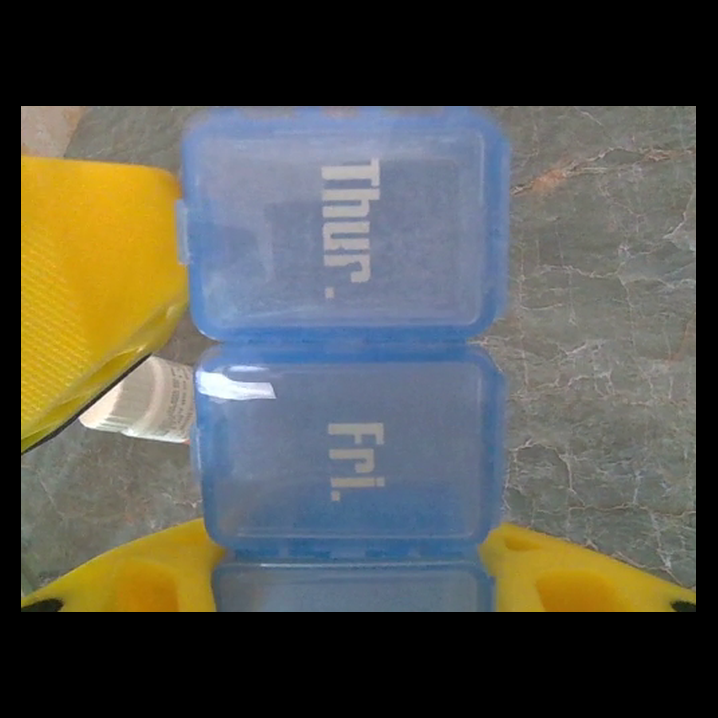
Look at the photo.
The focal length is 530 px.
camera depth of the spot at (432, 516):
3 in
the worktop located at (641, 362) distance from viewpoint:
8 in
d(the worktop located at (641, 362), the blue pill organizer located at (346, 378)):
7 in
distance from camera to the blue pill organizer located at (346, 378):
3 in
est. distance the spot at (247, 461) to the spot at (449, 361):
1 in
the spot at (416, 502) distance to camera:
3 in
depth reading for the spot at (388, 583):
3 in
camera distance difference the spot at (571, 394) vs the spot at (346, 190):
6 in
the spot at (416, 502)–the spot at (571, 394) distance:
7 in
